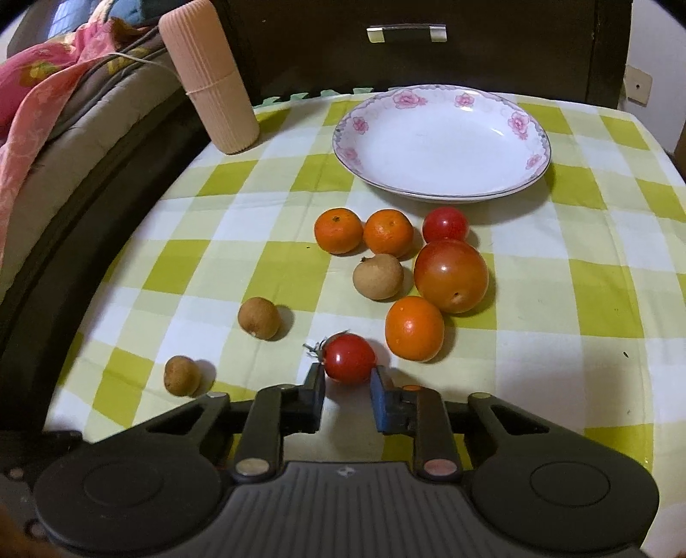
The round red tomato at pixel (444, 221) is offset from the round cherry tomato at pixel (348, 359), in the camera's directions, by 6 centimeters to the right, 7 centimeters up and 4 centimeters forward.
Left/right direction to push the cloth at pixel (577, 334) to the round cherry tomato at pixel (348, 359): left.
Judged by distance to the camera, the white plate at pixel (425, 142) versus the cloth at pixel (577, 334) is farther.
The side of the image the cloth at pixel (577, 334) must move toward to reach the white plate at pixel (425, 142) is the left.
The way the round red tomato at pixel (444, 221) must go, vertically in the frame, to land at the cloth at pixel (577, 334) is down.
